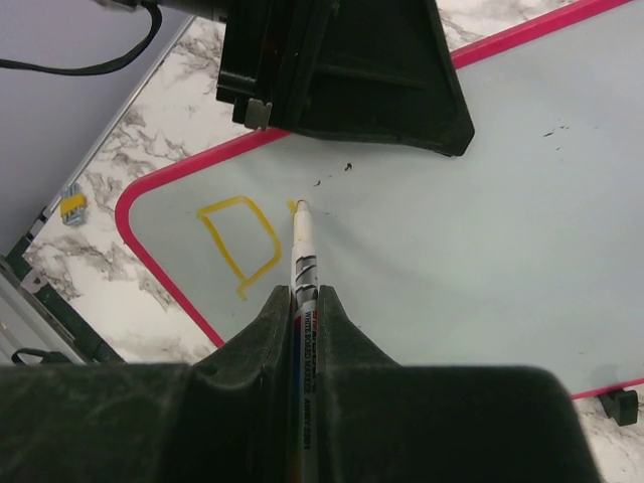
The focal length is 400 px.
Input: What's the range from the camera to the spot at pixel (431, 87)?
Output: 14.5 centimeters
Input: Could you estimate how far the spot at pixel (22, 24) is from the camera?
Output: 42.7 centimeters
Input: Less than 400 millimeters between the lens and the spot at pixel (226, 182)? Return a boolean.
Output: True
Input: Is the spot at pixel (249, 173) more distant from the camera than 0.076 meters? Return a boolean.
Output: True
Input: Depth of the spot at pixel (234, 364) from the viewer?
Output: 7.8 centimeters
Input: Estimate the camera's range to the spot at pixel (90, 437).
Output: 3.1 centimeters
